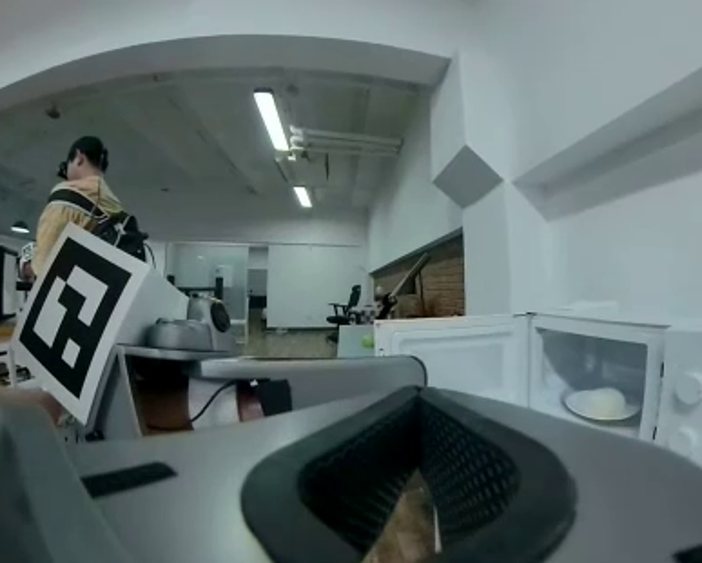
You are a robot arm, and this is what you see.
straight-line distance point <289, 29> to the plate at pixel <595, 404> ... 5.4 feet
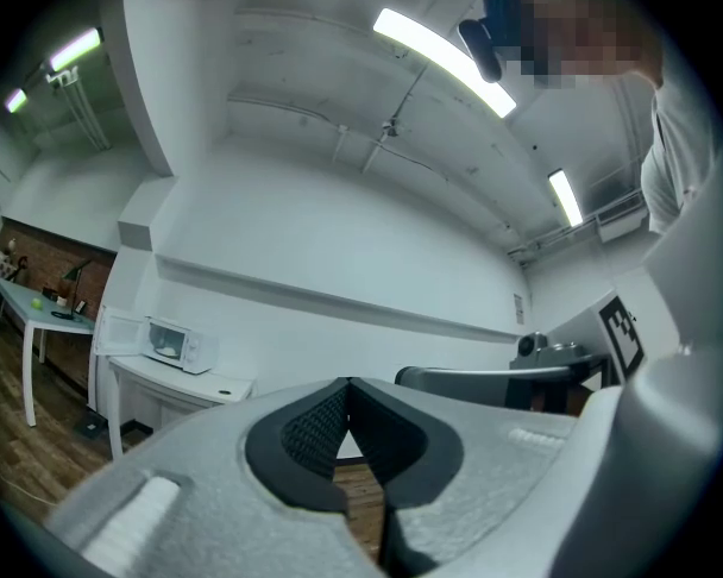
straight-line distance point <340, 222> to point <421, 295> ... 3.6 feet
